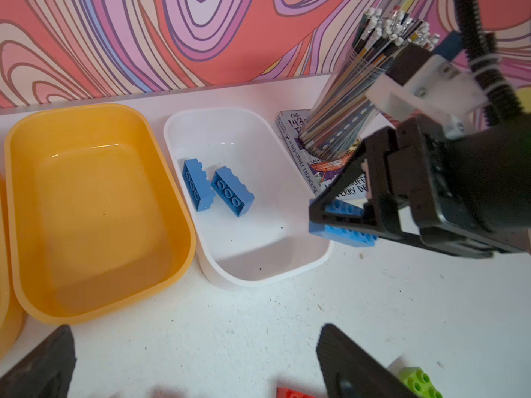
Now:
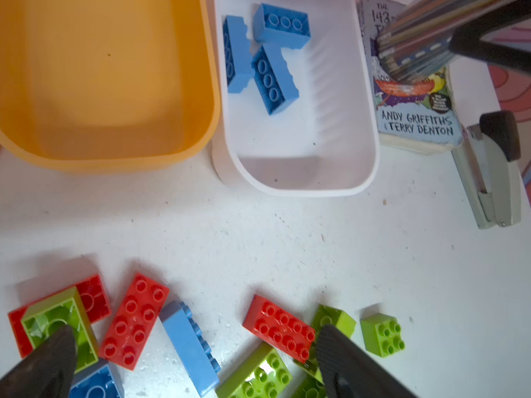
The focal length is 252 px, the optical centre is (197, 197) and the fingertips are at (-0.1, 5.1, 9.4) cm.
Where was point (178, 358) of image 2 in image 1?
out of view
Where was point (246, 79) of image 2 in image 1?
[211, 198]
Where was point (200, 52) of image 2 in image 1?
[169, 194]
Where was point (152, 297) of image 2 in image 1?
out of view
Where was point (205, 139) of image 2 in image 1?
[190, 257]
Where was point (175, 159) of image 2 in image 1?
[170, 282]
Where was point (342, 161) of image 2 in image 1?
[309, 234]
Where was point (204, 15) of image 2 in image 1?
[165, 167]
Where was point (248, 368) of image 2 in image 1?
out of view
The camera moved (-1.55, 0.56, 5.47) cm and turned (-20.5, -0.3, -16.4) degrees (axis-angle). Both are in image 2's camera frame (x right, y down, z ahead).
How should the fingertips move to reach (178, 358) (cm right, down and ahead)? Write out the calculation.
Same point in image 1: out of view, so can't triangulate
Estimated depth ≈ 22.7 cm
Right of the camera ≈ -1.7 cm
Down from the camera ≈ 13.6 cm
Offset = (right, down, depth) − fingertips = (-1.7, 13.6, 22.7) − (-0.1, 5.1, 9.4) = (-1.6, 8.5, 13.3) cm
Would closing now pinch that exact spot? no
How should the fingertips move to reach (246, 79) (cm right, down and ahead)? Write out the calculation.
Same point in image 1: (211, 198)
Lens distortion: small, but non-square pixels can throw off triangulation
Estimated depth ≈ 26.2 cm
Right of the camera ≈ 5.2 cm
Down from the camera ≈ -11.4 cm
Offset = (right, down, depth) − fingertips = (5.2, -11.4, 26.2) − (-0.1, 5.1, 9.4) = (5.3, -16.5, 16.8) cm
Would closing now pinch that exact spot? no
